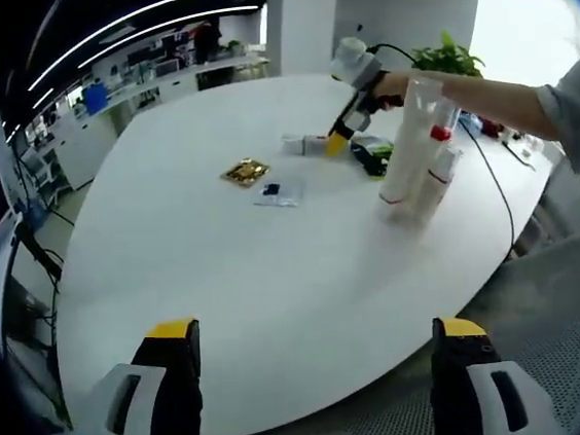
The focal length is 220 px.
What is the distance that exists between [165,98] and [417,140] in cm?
237.9

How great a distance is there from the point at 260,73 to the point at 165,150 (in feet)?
8.616

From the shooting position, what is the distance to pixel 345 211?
0.284m

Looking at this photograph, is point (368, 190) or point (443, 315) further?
point (368, 190)

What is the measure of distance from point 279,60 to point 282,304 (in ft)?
9.347

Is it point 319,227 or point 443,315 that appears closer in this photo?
point 443,315

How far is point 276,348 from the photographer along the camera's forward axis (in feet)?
0.562

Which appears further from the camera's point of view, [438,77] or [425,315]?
[438,77]

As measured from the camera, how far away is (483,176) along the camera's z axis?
36.0cm

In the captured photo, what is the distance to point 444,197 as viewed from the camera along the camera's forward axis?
301 mm

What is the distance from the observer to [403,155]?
0.200 metres

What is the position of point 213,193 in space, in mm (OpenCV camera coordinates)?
(-118, -37, 320)

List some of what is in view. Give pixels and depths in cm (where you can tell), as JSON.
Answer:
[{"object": "potted plant", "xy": [452, 58]}, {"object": "tall white bottle", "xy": [408, 146], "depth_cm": 19.0}, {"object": "white table", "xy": [267, 274], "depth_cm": 22.5}, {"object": "shorter red-capped bottle", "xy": [439, 171], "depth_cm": 19.9}]

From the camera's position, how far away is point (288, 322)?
188 millimetres

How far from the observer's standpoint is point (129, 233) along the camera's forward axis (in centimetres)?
27.0

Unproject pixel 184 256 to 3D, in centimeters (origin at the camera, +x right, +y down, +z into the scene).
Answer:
(-13.0, 4.6, 24.3)

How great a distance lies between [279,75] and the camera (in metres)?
2.349

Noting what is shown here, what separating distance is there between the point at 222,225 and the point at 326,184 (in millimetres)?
162
